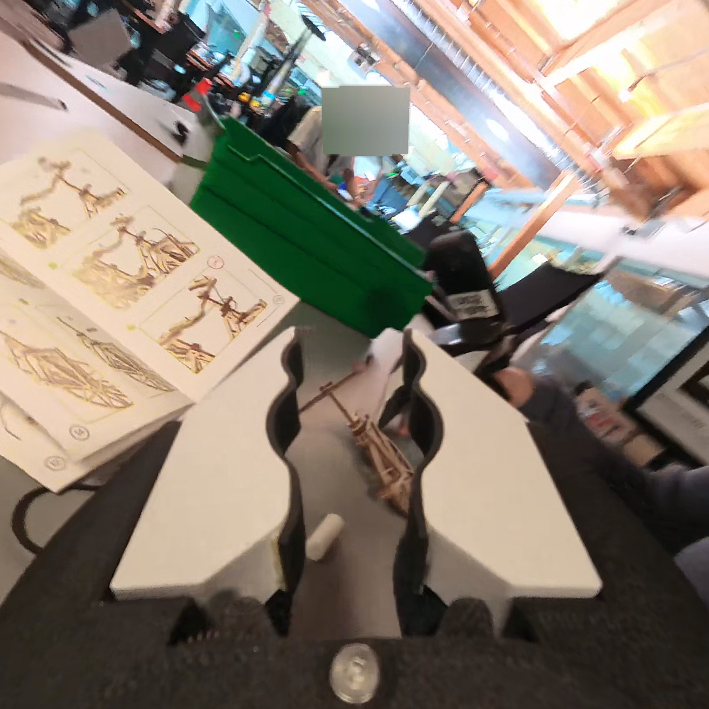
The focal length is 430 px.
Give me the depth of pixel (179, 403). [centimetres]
Pixel (179, 403) has a depth from the camera of 21.1 cm.
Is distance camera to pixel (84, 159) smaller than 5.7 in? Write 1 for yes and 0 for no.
0
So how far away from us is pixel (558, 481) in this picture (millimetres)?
The range from the camera to pixel (558, 481) is 78 mm.
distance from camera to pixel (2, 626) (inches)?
The estimated depth of pixel (2, 626) from the camera is 2.3 in.
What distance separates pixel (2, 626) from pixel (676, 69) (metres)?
A straight line from pixel (2, 626) to pixel (676, 69) would be 5.751 m long.
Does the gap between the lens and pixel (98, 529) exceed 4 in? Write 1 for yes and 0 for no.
0
